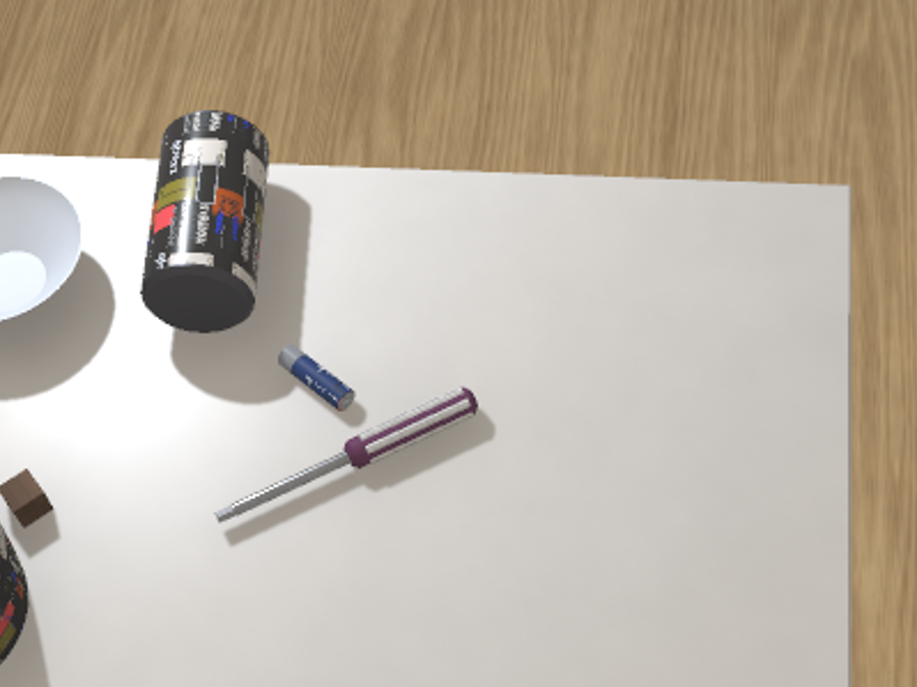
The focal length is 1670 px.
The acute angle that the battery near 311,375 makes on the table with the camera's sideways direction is 43°.
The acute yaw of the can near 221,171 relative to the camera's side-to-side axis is 89°.
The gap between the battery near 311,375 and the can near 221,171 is 30 mm.
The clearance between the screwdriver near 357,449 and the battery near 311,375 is 23 mm.
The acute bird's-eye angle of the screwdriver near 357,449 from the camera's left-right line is 27°.
